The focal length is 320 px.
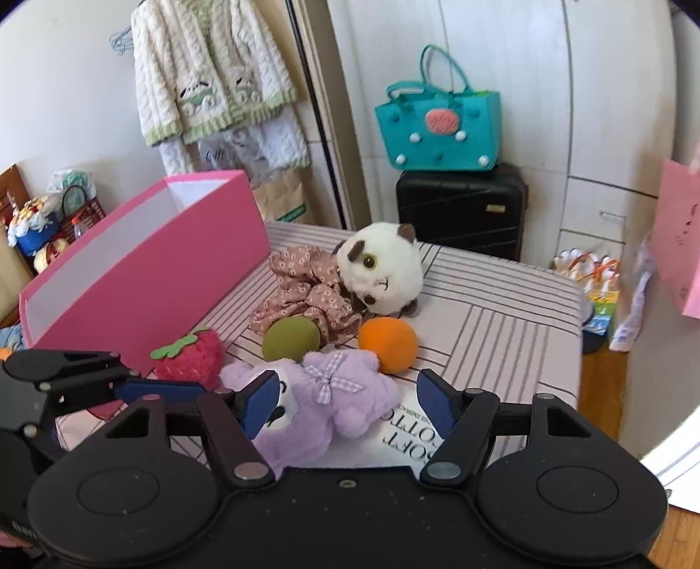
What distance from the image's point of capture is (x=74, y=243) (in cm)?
32.3

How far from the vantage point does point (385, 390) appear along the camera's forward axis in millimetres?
186

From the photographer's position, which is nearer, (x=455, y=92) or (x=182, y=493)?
(x=182, y=493)

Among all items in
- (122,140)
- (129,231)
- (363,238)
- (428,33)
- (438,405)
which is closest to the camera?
(438,405)

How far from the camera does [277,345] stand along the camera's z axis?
0.791 feet

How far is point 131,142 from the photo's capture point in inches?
46.86

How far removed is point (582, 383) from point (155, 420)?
1128 millimetres

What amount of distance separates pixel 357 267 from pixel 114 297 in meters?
0.211

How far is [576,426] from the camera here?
65 millimetres

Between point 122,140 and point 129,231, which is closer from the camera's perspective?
point 129,231

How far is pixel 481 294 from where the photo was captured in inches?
11.10

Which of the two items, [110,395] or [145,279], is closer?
[110,395]

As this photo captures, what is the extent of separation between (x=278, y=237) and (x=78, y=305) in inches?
10.71

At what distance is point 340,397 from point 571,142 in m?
0.968

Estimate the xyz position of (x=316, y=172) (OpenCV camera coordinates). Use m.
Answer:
(-0.132, -0.571, 1.342)

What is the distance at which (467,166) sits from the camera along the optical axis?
75.4 centimetres

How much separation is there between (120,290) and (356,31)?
1000 millimetres

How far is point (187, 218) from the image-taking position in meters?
0.281

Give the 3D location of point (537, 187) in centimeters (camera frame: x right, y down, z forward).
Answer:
(59.1, -35.9, 83.7)

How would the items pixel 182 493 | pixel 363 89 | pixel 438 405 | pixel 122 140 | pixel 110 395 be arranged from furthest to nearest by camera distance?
pixel 122 140 → pixel 363 89 → pixel 110 395 → pixel 438 405 → pixel 182 493

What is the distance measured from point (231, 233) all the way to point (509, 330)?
291mm

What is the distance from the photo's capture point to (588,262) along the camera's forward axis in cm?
85.8

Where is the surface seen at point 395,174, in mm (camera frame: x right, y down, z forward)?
(169, -447, 1060)
